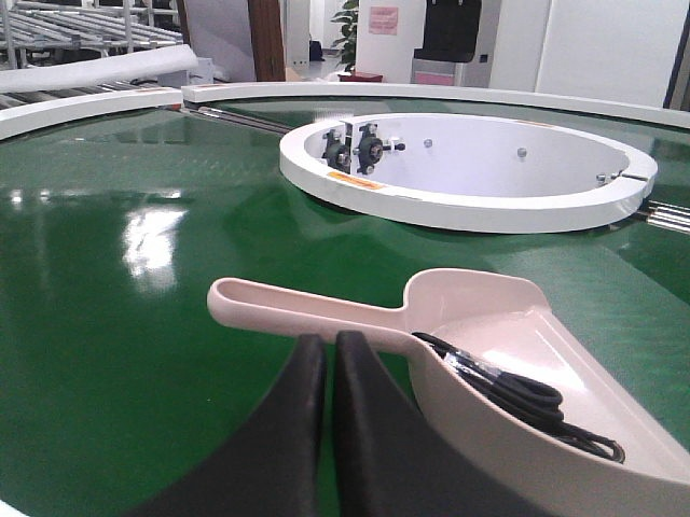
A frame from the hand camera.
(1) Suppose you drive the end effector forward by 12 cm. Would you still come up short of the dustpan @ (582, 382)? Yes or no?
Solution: yes
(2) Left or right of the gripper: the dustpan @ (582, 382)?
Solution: right
